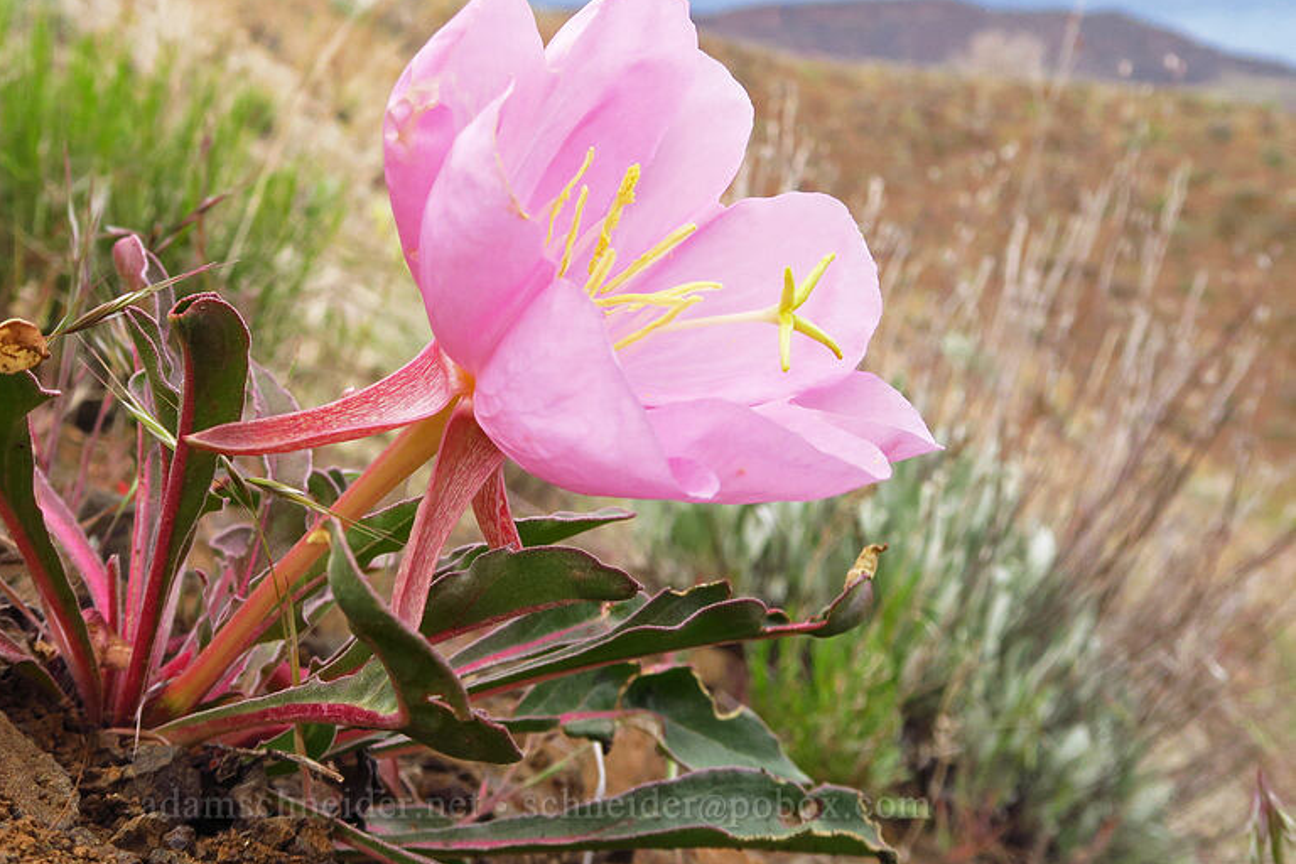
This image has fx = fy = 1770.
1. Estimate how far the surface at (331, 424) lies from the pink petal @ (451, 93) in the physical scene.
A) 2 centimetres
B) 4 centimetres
B) 4 centimetres
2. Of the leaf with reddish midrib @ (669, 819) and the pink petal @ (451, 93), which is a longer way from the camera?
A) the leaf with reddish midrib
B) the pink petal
A) the leaf with reddish midrib
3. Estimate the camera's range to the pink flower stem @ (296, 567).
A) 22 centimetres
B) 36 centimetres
A) 22 centimetres
